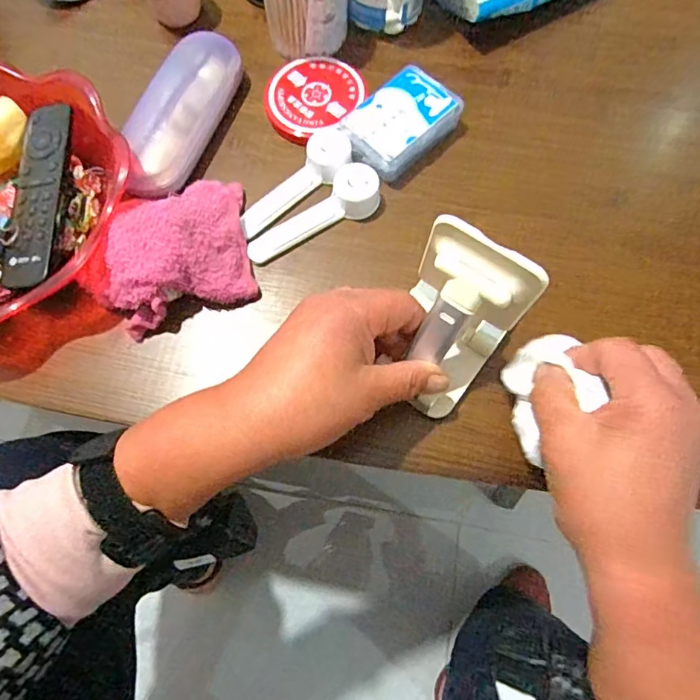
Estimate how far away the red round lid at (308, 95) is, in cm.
40.0
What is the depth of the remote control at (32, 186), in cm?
35.6
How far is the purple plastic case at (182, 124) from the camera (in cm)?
38.5
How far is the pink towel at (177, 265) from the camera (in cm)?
34.6
